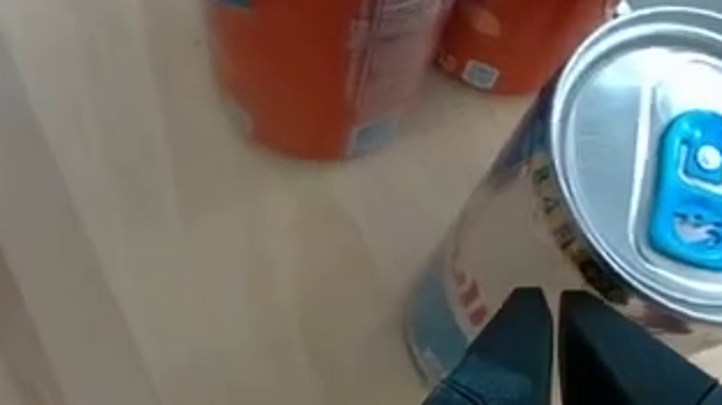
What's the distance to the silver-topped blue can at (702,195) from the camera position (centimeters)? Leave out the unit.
10.2

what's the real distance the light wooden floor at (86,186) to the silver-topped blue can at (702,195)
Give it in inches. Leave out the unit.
7.2

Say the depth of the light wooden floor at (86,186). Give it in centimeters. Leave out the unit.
23.5

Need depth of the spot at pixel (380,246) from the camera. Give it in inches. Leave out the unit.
9.2

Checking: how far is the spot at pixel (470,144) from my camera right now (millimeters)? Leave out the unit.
248

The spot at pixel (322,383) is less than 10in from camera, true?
yes

